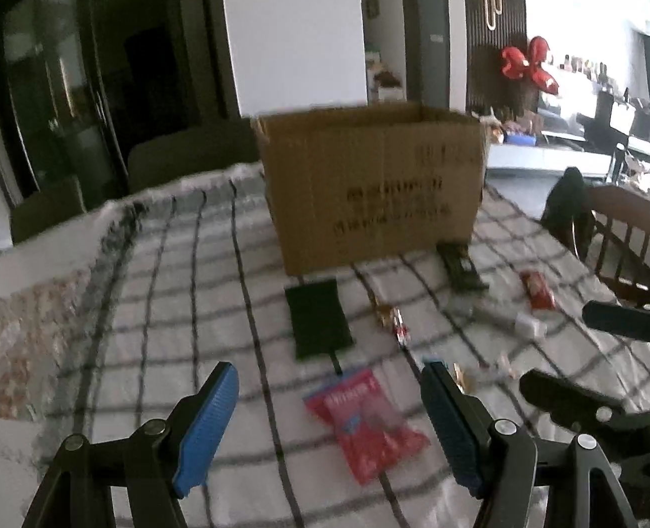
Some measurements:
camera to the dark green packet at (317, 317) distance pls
27.2 cm.
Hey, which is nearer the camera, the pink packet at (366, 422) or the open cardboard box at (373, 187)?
The pink packet.
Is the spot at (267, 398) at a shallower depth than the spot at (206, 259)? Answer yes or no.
Yes.
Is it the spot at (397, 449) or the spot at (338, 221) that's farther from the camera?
The spot at (338, 221).
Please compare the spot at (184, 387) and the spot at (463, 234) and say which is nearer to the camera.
The spot at (184, 387).
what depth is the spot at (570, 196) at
39.8 cm.
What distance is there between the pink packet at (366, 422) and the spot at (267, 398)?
8.1 cm.
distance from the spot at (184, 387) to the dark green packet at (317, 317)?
13.4 cm.
